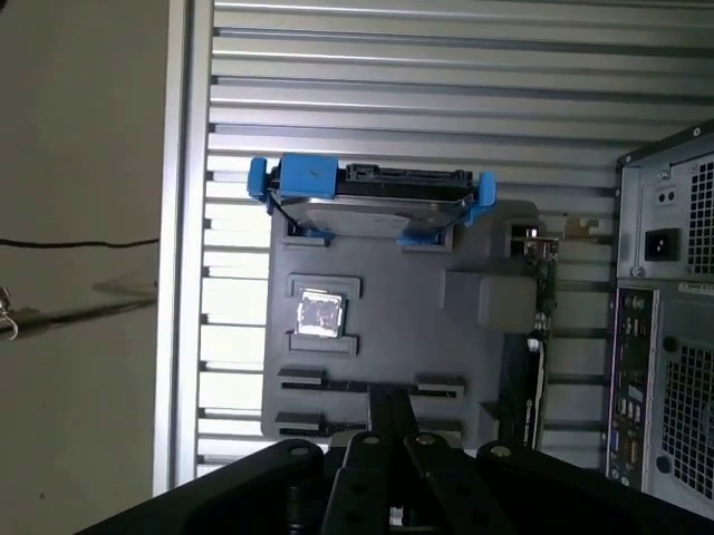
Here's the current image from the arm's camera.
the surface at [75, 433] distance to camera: 117.3 centimetres
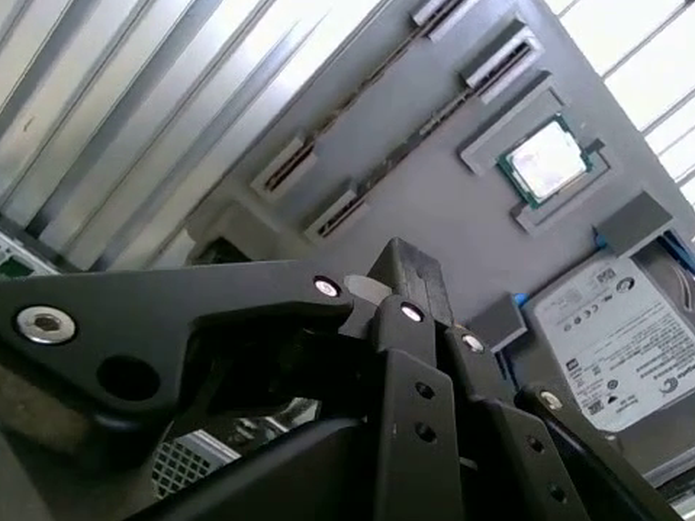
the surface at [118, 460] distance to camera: 6.4 centimetres
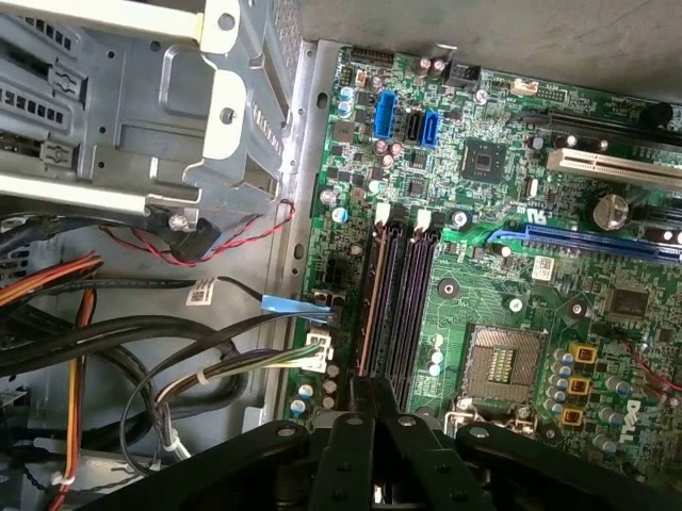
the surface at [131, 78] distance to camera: 23.1 centimetres
